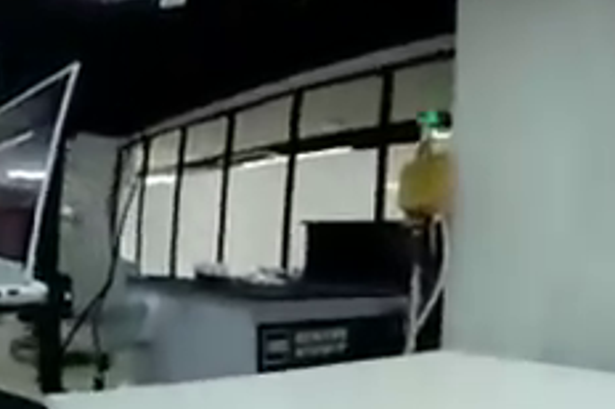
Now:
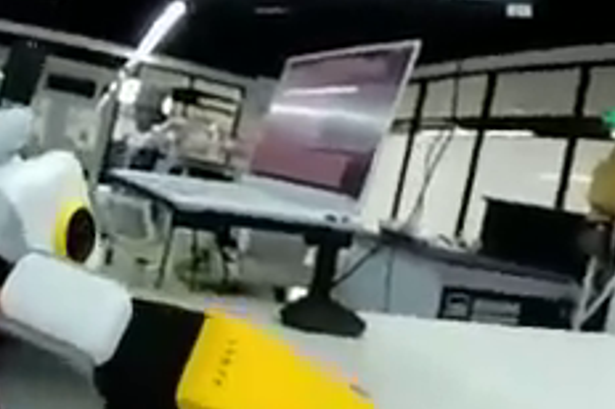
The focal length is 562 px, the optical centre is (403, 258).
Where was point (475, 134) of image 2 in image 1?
[288, 158]
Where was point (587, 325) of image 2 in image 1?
[421, 335]
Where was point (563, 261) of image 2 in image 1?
[387, 273]
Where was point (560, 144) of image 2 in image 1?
[371, 154]
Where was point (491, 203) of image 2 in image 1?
[312, 226]
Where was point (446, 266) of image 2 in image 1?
[258, 303]
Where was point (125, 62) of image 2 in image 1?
out of view
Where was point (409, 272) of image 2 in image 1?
[222, 316]
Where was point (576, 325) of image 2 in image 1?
[411, 337]
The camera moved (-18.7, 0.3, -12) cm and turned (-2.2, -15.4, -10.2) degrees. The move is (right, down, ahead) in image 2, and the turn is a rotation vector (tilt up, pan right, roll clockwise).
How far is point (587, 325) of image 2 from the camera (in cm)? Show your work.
Match in image 1: (421, 335)
Lens distortion: too large to triangulate
Estimated depth: about 288.5 cm
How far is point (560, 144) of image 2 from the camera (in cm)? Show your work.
Match in image 1: (371, 154)
Lens distortion: too large to triangulate
Estimated depth: about 402.3 cm
